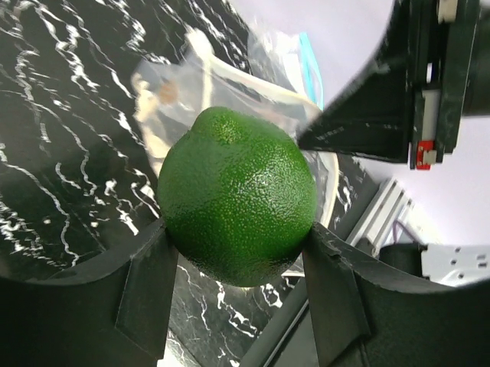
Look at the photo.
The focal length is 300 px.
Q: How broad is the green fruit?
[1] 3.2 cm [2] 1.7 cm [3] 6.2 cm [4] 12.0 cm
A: 3
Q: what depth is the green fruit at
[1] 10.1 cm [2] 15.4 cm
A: 1
